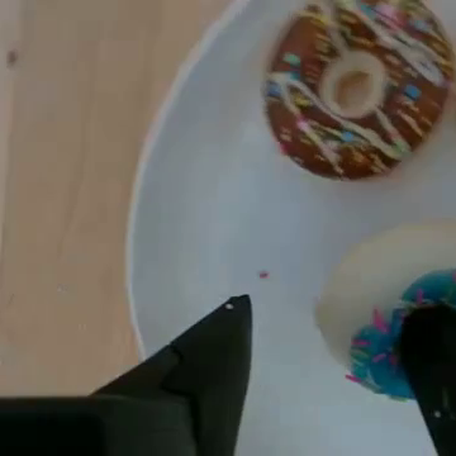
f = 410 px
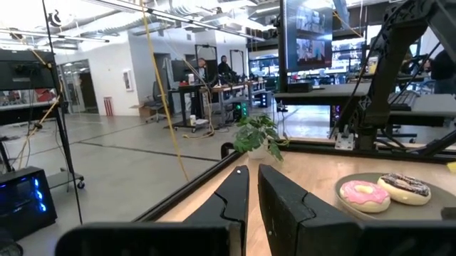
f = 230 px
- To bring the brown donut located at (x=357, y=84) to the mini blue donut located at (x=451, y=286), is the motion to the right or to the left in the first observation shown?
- Right
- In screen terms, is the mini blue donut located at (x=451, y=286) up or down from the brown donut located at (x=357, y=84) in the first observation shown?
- Down
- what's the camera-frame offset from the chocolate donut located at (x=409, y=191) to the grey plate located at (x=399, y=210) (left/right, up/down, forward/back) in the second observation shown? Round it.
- Left: 0.02 metres / down: 0.03 metres / back: 0.00 metres
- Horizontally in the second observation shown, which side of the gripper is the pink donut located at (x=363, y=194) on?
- Right
